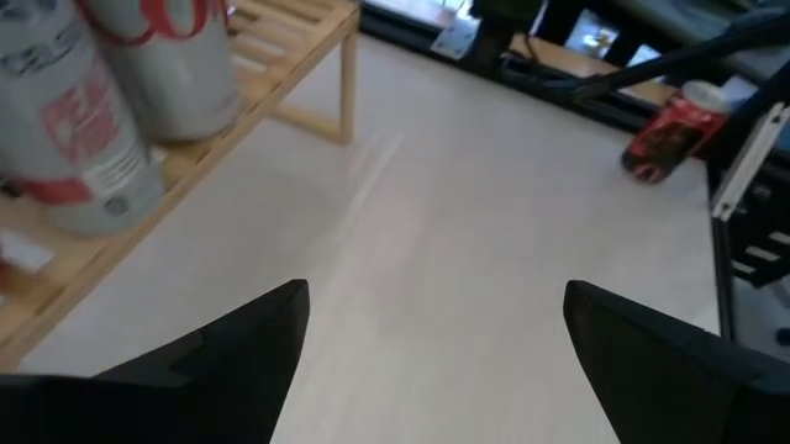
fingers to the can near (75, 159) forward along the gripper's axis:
7 centimeters
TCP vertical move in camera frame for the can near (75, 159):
Up
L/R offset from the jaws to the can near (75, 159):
Left by 14 centimeters
